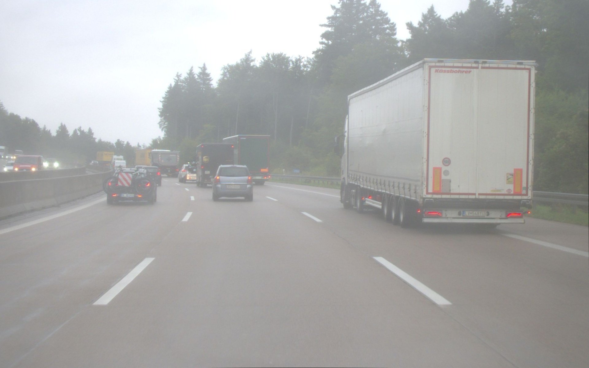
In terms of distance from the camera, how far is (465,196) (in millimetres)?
22807

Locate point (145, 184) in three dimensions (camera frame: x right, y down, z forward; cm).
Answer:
(-544, 16, 3890)

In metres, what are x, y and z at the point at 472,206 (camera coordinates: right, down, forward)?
(3.93, 0.57, 22.94)

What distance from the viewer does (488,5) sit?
899 inches

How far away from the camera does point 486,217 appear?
2319 cm

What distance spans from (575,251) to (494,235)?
3681mm

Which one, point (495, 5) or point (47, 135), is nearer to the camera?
point (495, 5)

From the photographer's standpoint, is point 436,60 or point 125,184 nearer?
point 436,60

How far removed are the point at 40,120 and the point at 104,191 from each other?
3.41m

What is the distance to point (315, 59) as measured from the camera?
22.9 m

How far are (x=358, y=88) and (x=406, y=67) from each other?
1150mm

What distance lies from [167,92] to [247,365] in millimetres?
31382

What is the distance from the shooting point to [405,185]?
27.2 meters

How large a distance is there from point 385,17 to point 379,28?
27cm

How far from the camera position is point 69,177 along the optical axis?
126 ft

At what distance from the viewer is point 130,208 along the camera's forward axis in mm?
38784

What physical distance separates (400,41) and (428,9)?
2.97 ft

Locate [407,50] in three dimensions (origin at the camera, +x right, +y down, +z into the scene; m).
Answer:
(2.50, -2.81, 22.83)

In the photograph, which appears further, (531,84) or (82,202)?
(82,202)

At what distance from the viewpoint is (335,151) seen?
23.1 m

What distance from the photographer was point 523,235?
22970mm
